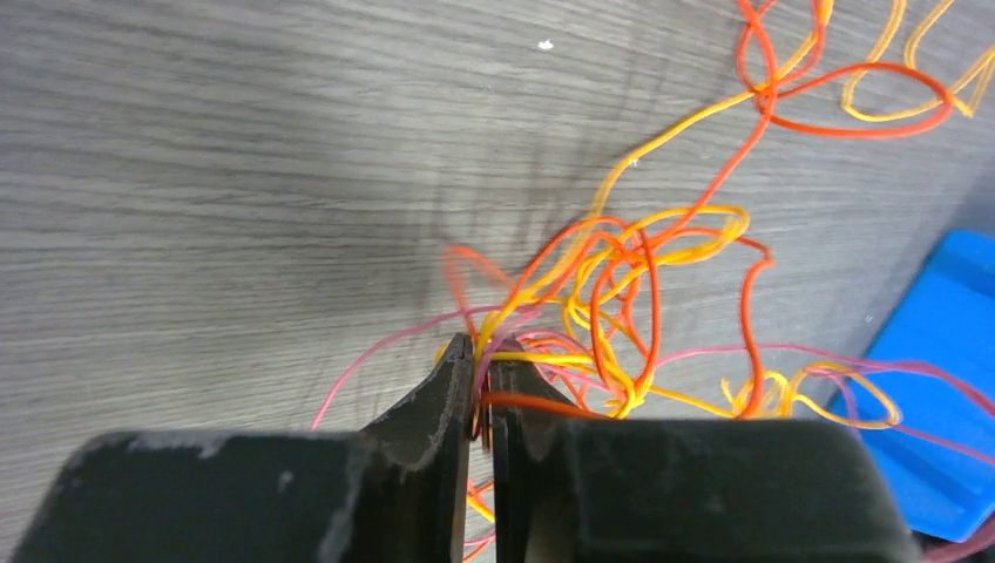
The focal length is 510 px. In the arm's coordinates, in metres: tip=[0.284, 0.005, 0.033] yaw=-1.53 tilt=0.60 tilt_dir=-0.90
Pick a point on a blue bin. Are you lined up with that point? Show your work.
Blue bin: at (938, 331)
Where the gripper would land if lowered straight down: (452, 305)
Gap right in the picture ≈ 0.369 m
Gap up in the picture ≈ -0.123 m
Picture right, in the arm's axes = (cos(yaw), sin(yaw)) = (cos(-1.53), sin(-1.53)) = (0.041, -0.999)
Picture up, in the arm's axes = (-sin(yaw), cos(yaw)) = (0.999, 0.041)
Move = gap right × picture right + gap up × picture up = 0.369 × (0.041, -0.999) + (-0.123) × (0.999, 0.041) = (-0.108, -0.374) m
Target = tip + move = (0.284, 0.005) + (-0.108, -0.374) = (0.176, -0.369) m
Distance to move = √((-0.108)² + (-0.374)²) = 0.389 m
Lined up (within 0.02 m)? 0.389 ≥ 0.02, so no
